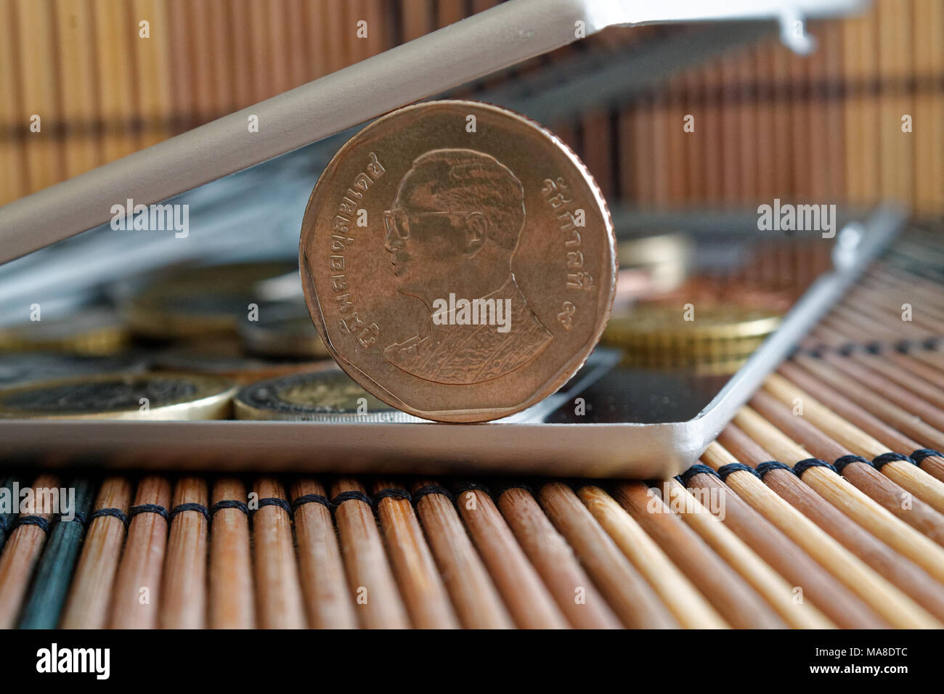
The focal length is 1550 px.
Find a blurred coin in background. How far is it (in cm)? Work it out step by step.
Location: (314, 401)
Endpoints: (237, 395), (420, 419)
Size in pixels = √((420 − 237)² + (419 − 395)²) = 185 px
Actual size ≈ 1.5 cm
Depth = focal length × actual size / size in pixels = 1550 × 1.5 / 185 = 12.6 cm
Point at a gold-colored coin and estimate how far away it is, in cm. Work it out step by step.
Location: (458, 260)
Endpoints: (376, 121), (540, 398)
Size in pixels = √((540 − 376)² + (398 − 121)²) = 322 px
Actual size ≈ 2.4 cm
Depth = focal length × actual size / size in pixels = 1550 × 2.4 / 322 = 11.6 cm
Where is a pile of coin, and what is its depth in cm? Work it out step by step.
Location: (698, 327)
Endpoints: (605, 342), (786, 310)
Size in pixels = √((786 − 605)² + (342 − 310)²) = 184 px
Actual size ≈ 1.9 cm
Depth = focal length × actual size / size in pixels = 1550 × 1.9 / 184 = 16.0 cm
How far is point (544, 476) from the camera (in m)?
0.118
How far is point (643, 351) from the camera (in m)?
0.155
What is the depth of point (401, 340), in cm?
11.7
